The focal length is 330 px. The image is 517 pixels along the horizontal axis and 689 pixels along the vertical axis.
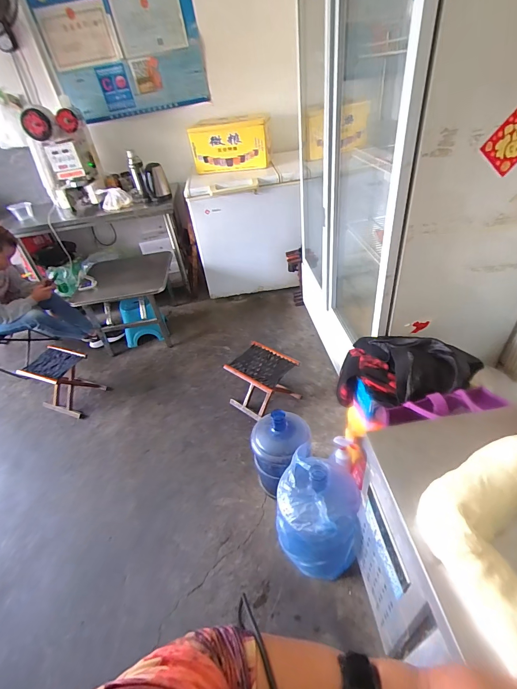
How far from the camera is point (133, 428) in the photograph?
5.798 feet

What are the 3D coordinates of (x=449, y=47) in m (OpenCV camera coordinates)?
(0.415, -0.648, 0.722)

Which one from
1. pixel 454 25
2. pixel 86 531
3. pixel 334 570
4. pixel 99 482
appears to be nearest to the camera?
pixel 454 25

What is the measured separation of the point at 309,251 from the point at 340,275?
0.592 meters

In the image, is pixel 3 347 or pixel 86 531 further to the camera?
pixel 3 347

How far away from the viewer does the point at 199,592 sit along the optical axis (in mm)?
1211

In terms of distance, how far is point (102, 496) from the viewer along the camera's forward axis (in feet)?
4.836

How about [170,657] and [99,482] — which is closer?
[170,657]

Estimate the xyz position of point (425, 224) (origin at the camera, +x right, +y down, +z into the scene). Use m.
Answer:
(0.491, -0.354, 0.977)

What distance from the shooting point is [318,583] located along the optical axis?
3.876 feet

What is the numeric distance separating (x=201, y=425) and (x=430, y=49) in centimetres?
167.8

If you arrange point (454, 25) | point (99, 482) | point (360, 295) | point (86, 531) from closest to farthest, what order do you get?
1. point (454, 25)
2. point (86, 531)
3. point (99, 482)
4. point (360, 295)

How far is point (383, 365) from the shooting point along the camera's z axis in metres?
1.119

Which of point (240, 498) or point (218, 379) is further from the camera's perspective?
point (218, 379)

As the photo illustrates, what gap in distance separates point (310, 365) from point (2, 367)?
2.025 m

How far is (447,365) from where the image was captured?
102.8 cm

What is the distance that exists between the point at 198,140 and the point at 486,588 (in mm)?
2625

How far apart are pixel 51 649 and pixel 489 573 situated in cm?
145.5

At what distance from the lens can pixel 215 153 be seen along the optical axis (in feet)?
7.606

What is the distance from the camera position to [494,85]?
2.554 ft

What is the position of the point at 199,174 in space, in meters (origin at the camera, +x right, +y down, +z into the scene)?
(-0.433, -1.256, 2.453)

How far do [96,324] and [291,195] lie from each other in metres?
1.609

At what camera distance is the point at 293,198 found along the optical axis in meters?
2.315
